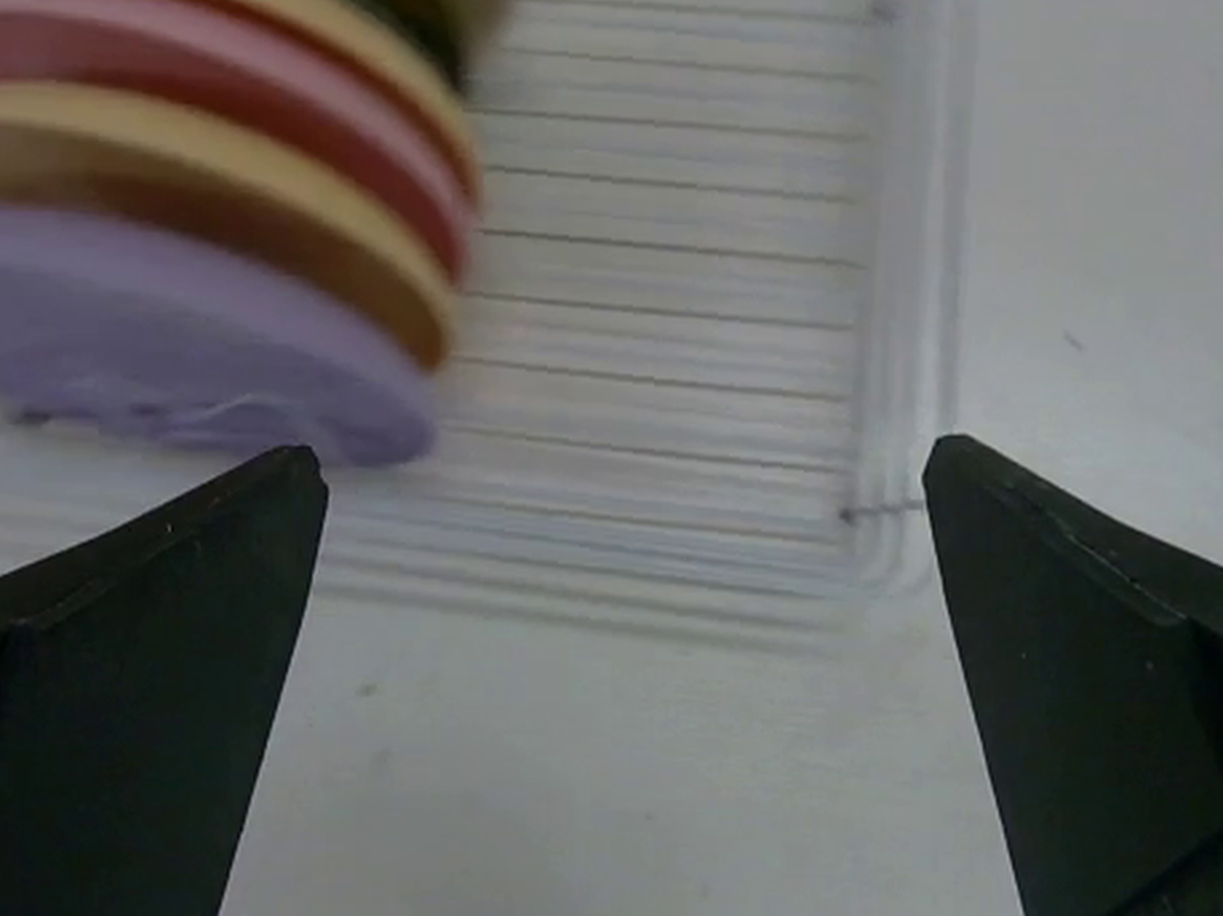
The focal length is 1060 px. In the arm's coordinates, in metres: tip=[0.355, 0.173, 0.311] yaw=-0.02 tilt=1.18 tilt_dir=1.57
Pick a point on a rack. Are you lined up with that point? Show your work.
Rack: pixel (698, 385)
Going straight down, the gripper lands at: (690, 585)
Gap right in the image ≈ 0.005 m
Gap up in the image ≈ 0.081 m
Image right, in the arm's axes = (cos(yaw), sin(yaw)) = (cos(-0.02), sin(-0.02)) = (1.000, -0.020)
Image up, in the arm's axes = (-sin(yaw), cos(yaw)) = (0.020, 1.000)
Move = gap right × image right + gap up × image up = 0.005 × (1.000, -0.020) + 0.081 × (0.020, 1.000) = (0.007, 0.081) m
Goal = tip + move = (0.355, 0.173) + (0.007, 0.081) = (0.362, 0.254) m
Distance to move = √(0.007² + 0.081²) = 0.081 m
Lined up (within 0.02 m)? 0.081 ≥ 0.02, so no
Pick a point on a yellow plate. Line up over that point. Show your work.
Yellow plate: pixel (129, 156)
Going straight down, the gripper lands at: (690, 585)
Gap right in the image ≈ -0.139 m
Gap up in the image ≈ 0.099 m
Image right, in the arm's axes = (cos(yaw), sin(yaw)) = (cos(-0.02), sin(-0.02)) = (1.000, -0.020)
Image up, in the arm's axes = (-sin(yaw), cos(yaw)) = (0.020, 1.000)
Move = gap right × image right + gap up × image up = -0.139 × (1.000, -0.020) + 0.099 × (0.020, 1.000) = (-0.137, 0.102) m
Goal = tip + move = (0.355, 0.173) + (-0.137, 0.102) = (0.218, 0.275) m
Distance to move = √((-0.137)² + 0.102²) = 0.171 m
Lined up before the move (within 0.02 m)? 0.171 ≥ 0.02, so no
